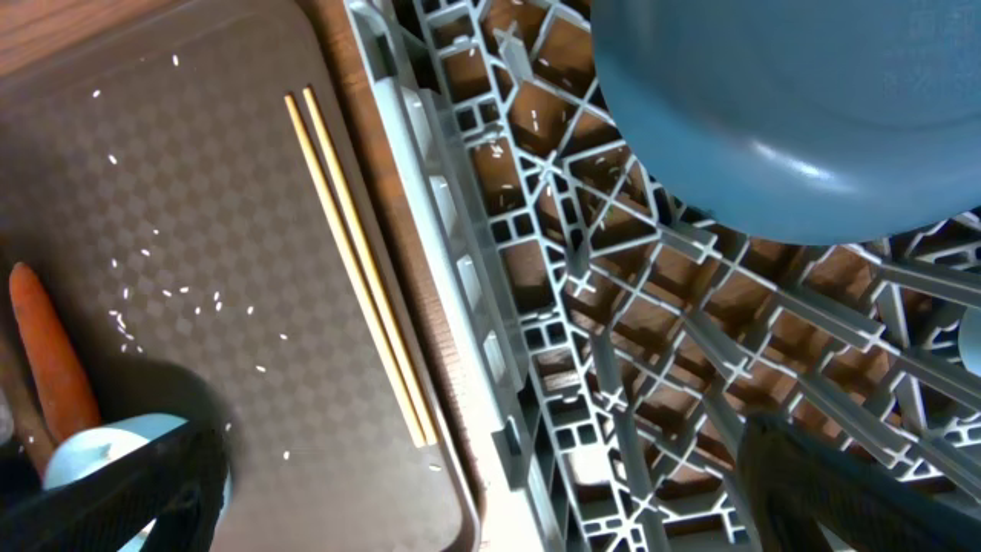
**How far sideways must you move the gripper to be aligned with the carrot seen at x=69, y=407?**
Roughly 11.6 inches left for the carrot seen at x=69, y=407.

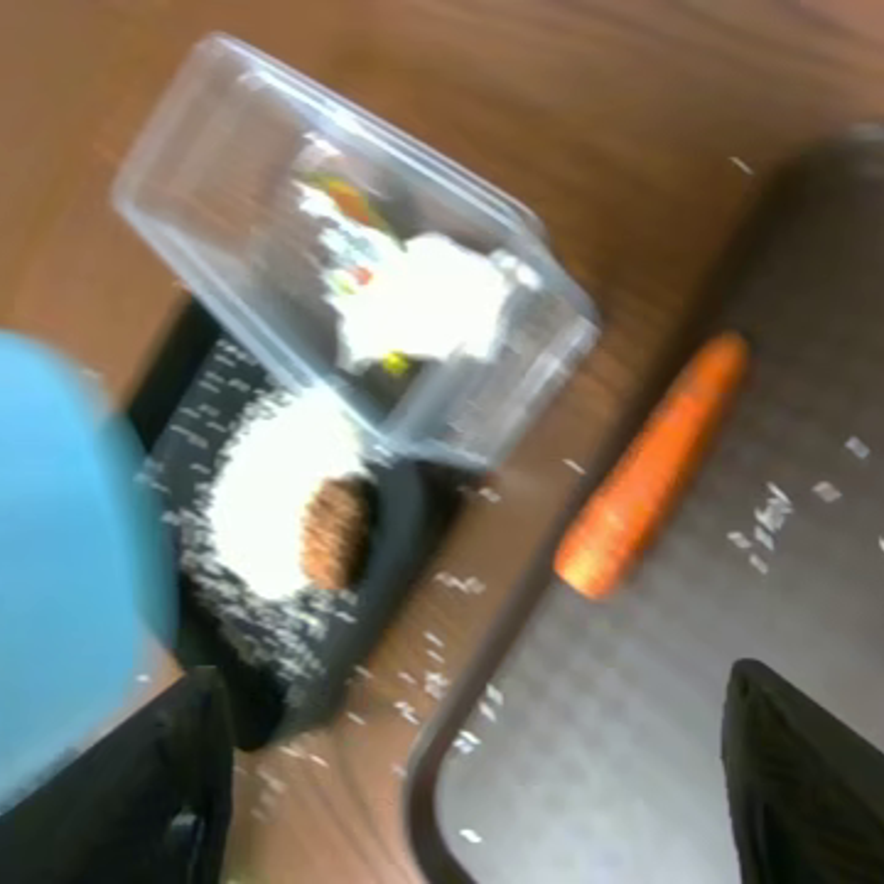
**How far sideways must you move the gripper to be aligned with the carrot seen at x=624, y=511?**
Roughly 2.5 inches right for the carrot seen at x=624, y=511.

